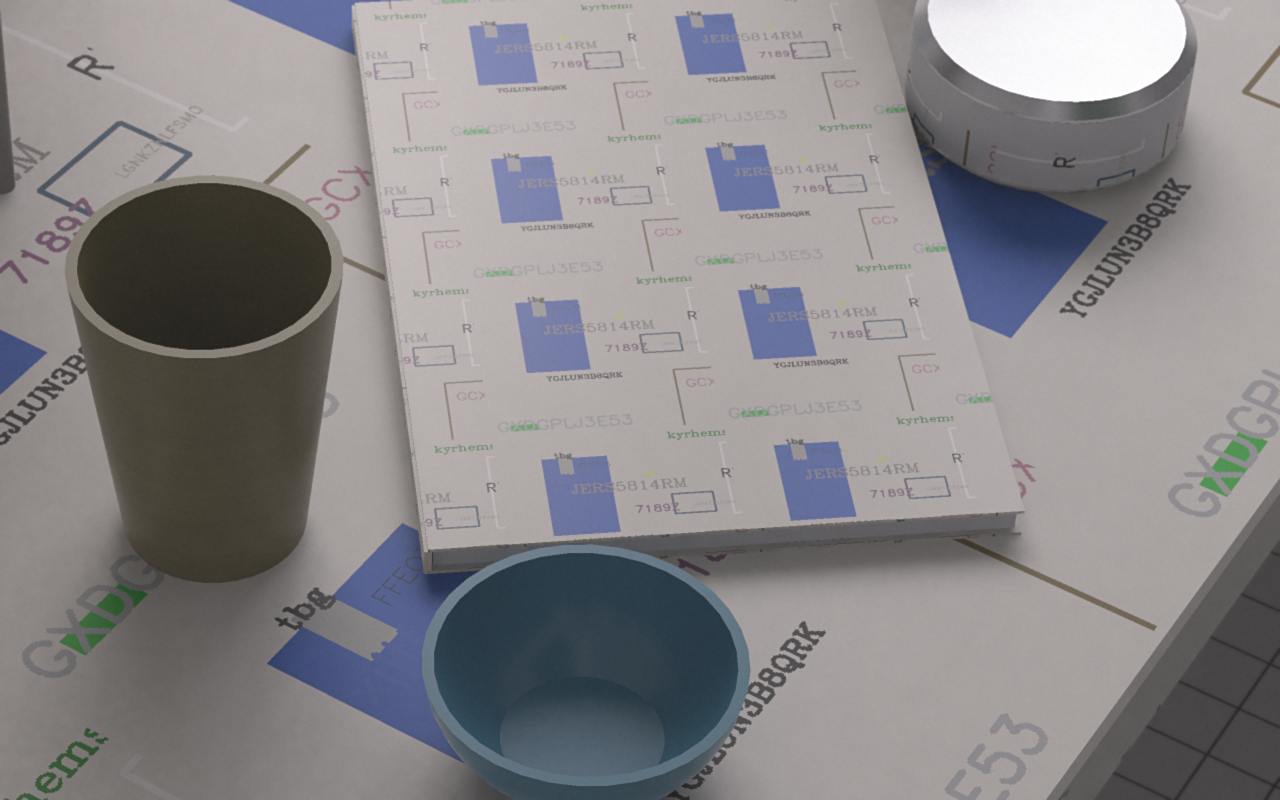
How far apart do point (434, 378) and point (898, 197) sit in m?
0.156

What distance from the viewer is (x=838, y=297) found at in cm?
109.8

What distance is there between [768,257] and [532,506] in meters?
0.123

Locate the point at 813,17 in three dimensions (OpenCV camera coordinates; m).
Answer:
(0.053, -0.118, 1.192)

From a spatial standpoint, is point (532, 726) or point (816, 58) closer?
point (532, 726)

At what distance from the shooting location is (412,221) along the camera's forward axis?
1.114 m

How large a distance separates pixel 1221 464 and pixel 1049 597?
0.074 m

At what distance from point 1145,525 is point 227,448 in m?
0.252

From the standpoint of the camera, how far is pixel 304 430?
99.2cm

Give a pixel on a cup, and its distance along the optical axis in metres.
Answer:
(208, 413), 0.965 metres

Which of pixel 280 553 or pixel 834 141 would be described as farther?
pixel 834 141

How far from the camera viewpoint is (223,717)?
984mm

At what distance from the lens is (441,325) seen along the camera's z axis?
108.2cm

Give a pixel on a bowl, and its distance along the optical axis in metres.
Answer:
[585, 674], 0.994 metres

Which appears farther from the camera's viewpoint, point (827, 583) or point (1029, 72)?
point (1029, 72)

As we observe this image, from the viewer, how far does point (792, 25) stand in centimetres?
118.9

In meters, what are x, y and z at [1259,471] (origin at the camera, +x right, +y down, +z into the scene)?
(0.170, 0.020, 1.067)

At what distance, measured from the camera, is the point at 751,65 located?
1.173 meters

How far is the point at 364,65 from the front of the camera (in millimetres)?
1165
